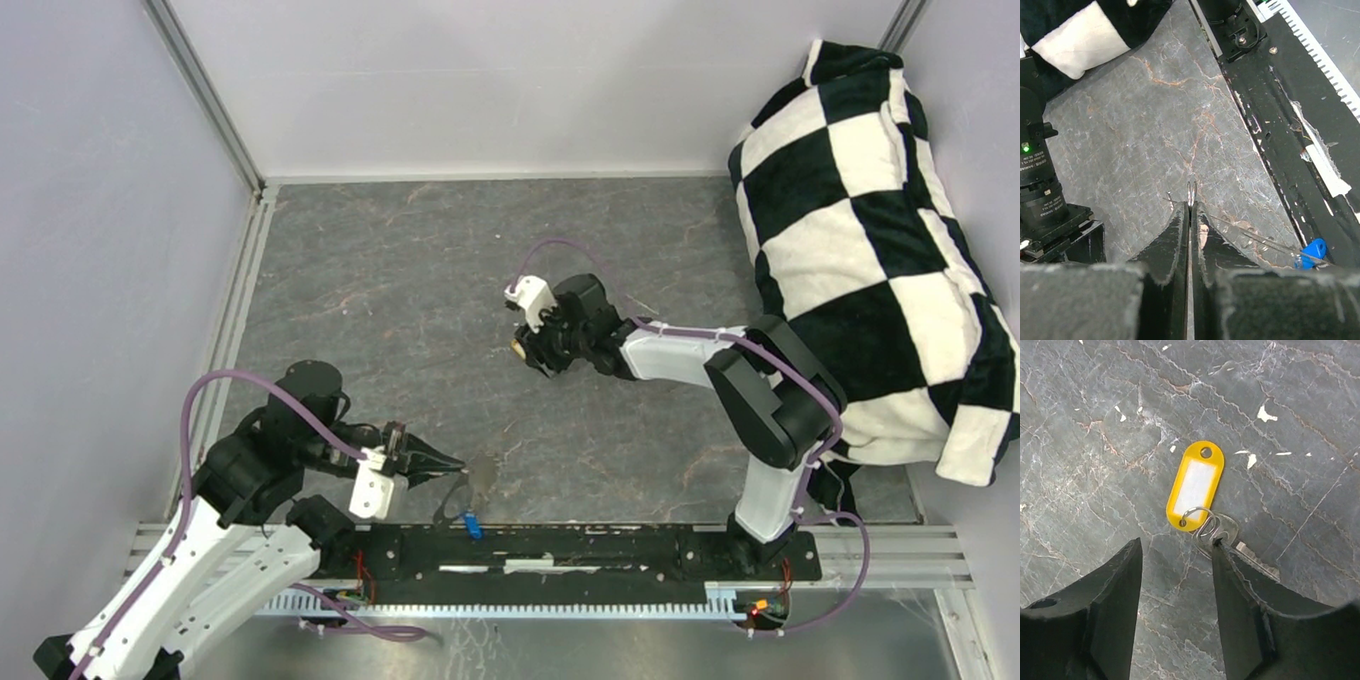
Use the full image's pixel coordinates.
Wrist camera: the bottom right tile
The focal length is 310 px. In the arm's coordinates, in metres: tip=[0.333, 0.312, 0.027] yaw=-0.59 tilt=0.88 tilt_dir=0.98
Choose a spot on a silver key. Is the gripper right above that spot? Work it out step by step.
Silver key: pixel (1228, 532)
Spot straight below the gripper: (1177, 541)
Error right in the image: about 0.028 m
Error up in the image: about 0.004 m
Image right, in the arm's axes = (cos(yaw), sin(yaw)) = (cos(-0.59), sin(-0.59)) = (0.831, -0.556)
Image up, in the arm's axes = (-sin(yaw), cos(yaw)) = (0.556, 0.831)
Move = error right * image right + error up * image up = 0.028 * (0.831, -0.556) + 0.004 * (0.556, 0.831) = (0.025, -0.012) m
New position = tip + move = (0.333, 0.312) + (0.025, -0.012) = (0.358, 0.300) m
Distance to move = sqrt(0.025^2 + (-0.012)^2) = 0.028 m
Lined up (within 0.02 m)? 0.028 >= 0.02, so no
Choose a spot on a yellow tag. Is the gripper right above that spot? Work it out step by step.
Yellow tag: pixel (1195, 485)
Spot straight below the gripper: (1177, 541)
Error right in the image: about 0.010 m
Error up in the image: about 0.030 m
Image right, in the arm's axes = (cos(yaw), sin(yaw)) = (cos(-0.59), sin(-0.59)) = (0.831, -0.556)
Image up, in the arm's axes = (-sin(yaw), cos(yaw)) = (0.556, 0.831)
Move = error right * image right + error up * image up = 0.010 * (0.831, -0.556) + 0.030 * (0.556, 0.831) = (0.025, 0.019) m
New position = tip + move = (0.333, 0.312) + (0.025, 0.019) = (0.358, 0.331) m
Distance to move = sqrt(0.025^2 + 0.019^2) = 0.031 m
Lined up (within 0.02 m)? 0.031 >= 0.02, so no
